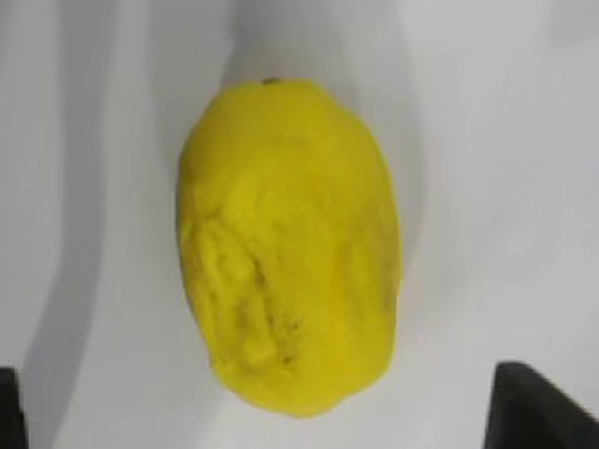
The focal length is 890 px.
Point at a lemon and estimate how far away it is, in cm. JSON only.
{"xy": [290, 247], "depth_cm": 17.4}
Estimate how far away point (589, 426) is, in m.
0.10
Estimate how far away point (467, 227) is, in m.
0.21
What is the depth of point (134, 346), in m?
0.22
